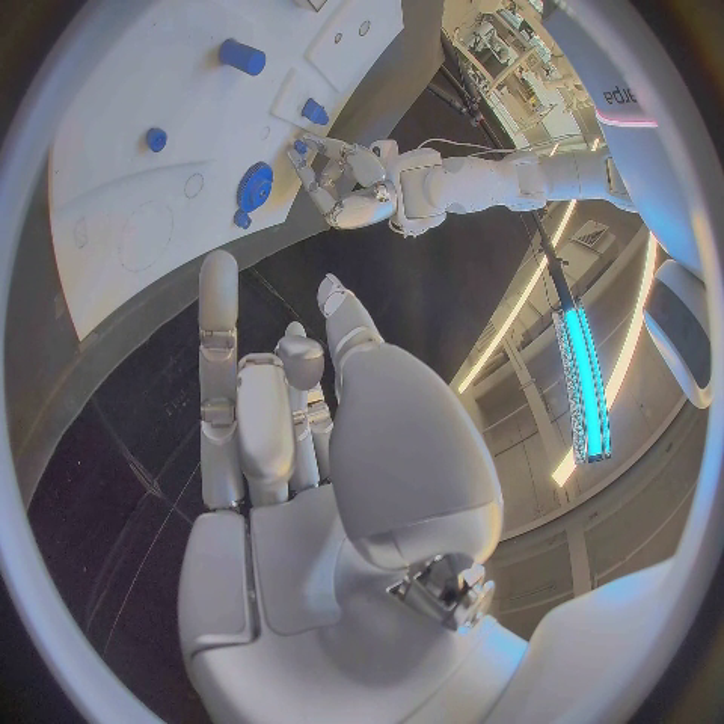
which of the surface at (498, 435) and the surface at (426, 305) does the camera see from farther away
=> Of the surface at (498, 435) and the surface at (426, 305), the more distant from the viewpoint is the surface at (498, 435).
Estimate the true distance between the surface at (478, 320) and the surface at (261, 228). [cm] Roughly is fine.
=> The straight-line distance between the surface at (478, 320) and the surface at (261, 228) is 127 centimeters.
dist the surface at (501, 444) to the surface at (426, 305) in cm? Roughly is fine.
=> The direct distance between the surface at (501, 444) and the surface at (426, 305) works out to 209 centimeters.
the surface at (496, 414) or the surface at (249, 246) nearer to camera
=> In the depth comparison of the surface at (496, 414) and the surface at (249, 246), the closer one is the surface at (249, 246).
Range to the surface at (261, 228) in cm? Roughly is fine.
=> From the look of it, the surface at (261, 228) is 33 centimeters from the camera.
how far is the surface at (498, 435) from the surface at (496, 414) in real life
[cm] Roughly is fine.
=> The estimated distance from the surface at (498, 435) to the surface at (496, 414) is 24 centimeters.
